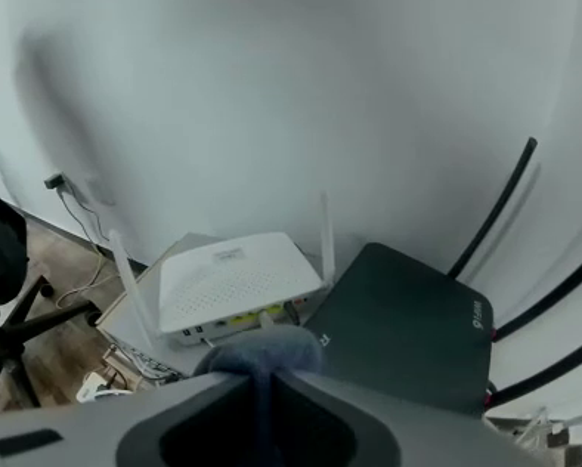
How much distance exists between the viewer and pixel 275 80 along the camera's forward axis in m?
0.234

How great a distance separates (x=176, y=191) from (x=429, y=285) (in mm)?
431

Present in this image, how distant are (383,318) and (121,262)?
0.244 metres

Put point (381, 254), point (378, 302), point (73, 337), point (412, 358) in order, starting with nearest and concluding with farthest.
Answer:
point (412, 358) < point (378, 302) < point (381, 254) < point (73, 337)

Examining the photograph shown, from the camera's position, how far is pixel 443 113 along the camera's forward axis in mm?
196

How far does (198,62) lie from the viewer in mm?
240

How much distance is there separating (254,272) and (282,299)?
0.047 metres

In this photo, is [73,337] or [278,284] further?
[73,337]

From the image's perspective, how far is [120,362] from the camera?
29.8 centimetres

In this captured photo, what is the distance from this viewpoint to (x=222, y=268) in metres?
0.248

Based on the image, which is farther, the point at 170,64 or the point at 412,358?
the point at 170,64

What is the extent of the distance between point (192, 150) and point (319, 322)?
1.020 feet

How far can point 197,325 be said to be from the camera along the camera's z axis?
0.623 feet

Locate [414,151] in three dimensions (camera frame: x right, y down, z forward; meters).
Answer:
(0.135, -0.091, 0.229)

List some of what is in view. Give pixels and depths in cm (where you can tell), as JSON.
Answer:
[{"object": "black router", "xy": [408, 325], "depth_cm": 19.2}, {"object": "dark blue cloth", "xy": [260, 356]}, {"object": "white router", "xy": [238, 280], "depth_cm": 23.6}]

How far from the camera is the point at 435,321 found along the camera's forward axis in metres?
0.197

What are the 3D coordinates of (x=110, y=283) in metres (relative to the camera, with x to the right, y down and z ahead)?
(-0.721, 0.184, 0.708)

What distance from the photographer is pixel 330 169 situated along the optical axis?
0.910ft
